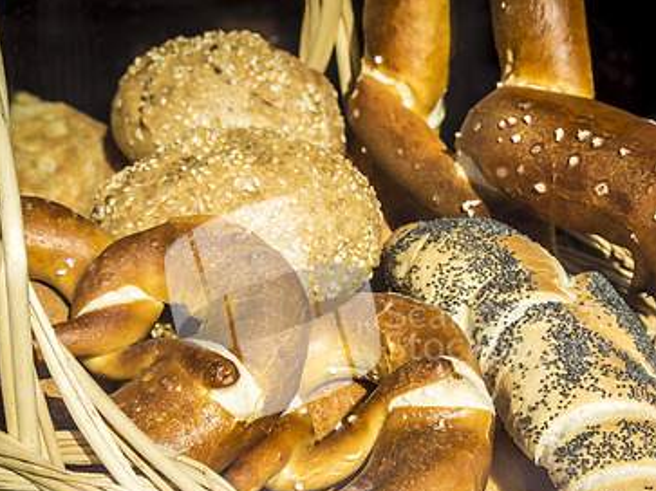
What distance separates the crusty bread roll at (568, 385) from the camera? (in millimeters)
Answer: 299 mm
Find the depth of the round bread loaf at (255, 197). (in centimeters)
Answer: 33.5 cm
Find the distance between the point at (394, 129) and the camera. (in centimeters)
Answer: 38.8 cm
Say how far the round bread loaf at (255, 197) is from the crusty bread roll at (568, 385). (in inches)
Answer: 5.3 in
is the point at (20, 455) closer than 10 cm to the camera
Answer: no
